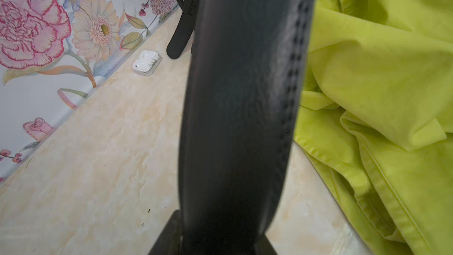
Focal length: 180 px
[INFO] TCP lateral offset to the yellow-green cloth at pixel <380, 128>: right: 16.4 cm
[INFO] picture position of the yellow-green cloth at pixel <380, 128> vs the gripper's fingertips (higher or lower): higher
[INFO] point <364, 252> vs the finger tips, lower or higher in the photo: lower
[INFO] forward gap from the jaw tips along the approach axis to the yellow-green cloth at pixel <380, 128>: 8.6 cm
